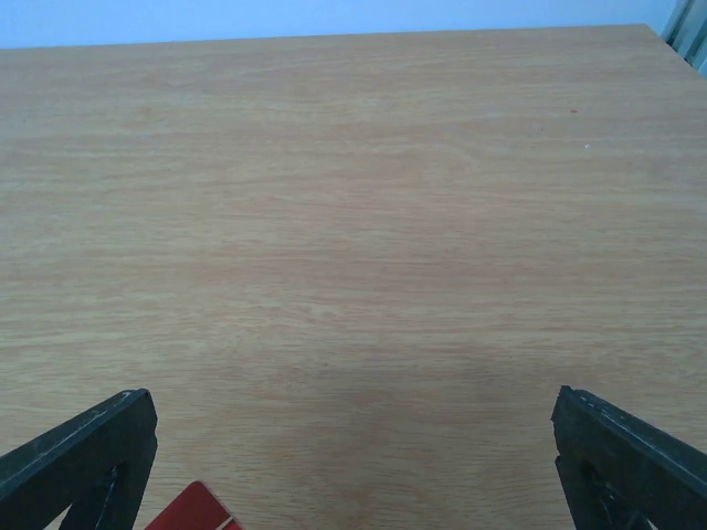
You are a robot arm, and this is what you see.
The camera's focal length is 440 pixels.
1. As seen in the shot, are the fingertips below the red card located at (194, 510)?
No.
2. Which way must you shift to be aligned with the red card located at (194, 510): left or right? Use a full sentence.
The lateral correction needed for the red card located at (194, 510) is to the left.
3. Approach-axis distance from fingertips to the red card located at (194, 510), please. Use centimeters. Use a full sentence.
For the fingertips to be even with the red card located at (194, 510), the arm must advance 2.1cm.
